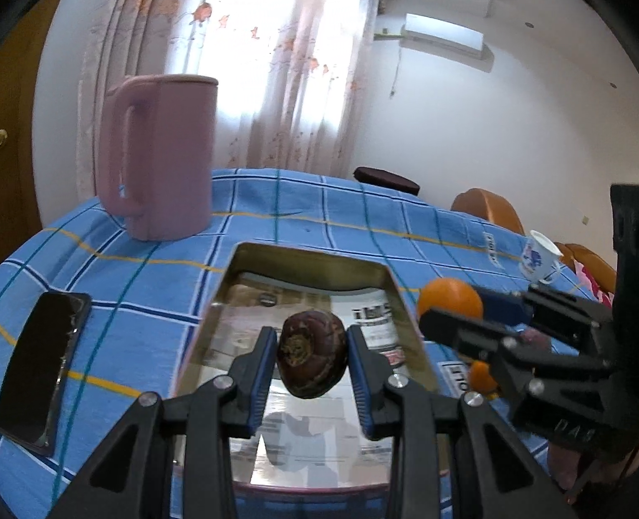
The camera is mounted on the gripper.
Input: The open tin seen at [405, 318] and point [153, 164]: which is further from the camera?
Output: Point [153, 164].
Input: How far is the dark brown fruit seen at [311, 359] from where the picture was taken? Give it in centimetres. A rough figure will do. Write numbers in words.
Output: Eleven centimetres.
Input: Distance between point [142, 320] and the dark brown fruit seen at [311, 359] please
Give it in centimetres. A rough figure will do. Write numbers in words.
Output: Sixteen centimetres.
